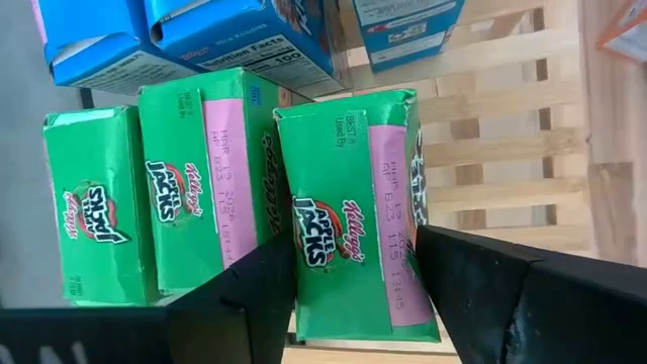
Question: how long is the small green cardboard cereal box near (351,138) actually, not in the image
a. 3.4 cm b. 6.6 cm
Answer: b

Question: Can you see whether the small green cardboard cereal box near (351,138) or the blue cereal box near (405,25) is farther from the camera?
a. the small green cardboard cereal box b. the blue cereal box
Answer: b

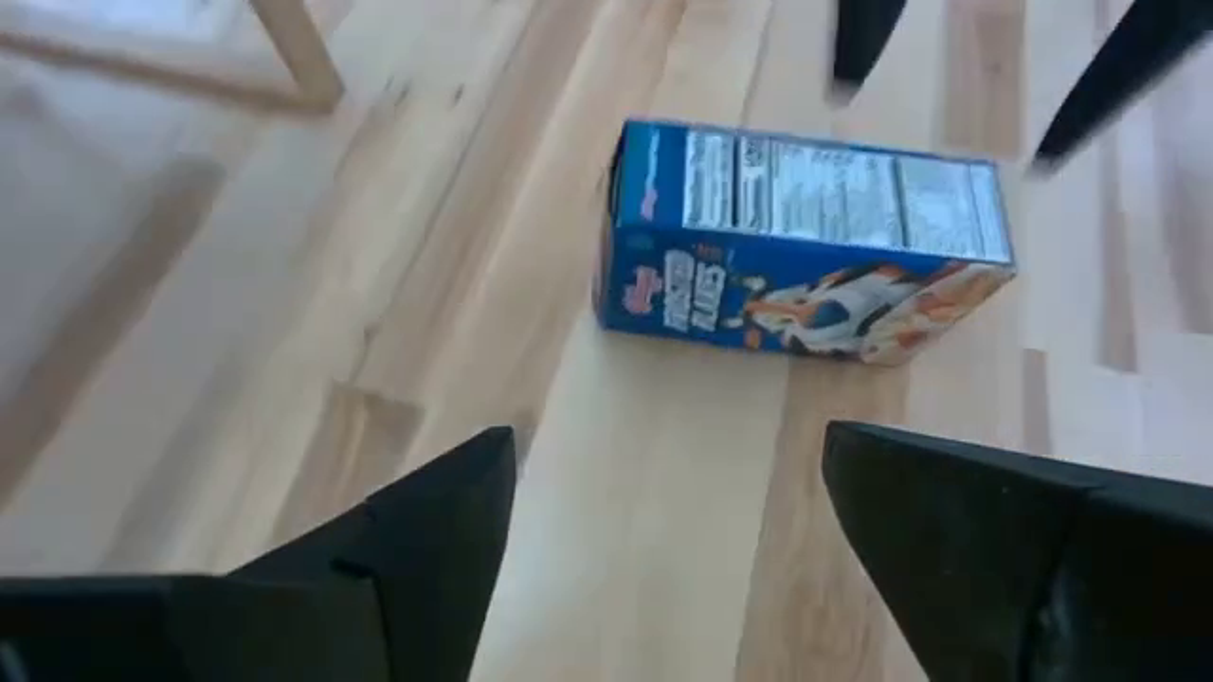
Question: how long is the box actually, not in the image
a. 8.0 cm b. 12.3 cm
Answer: b

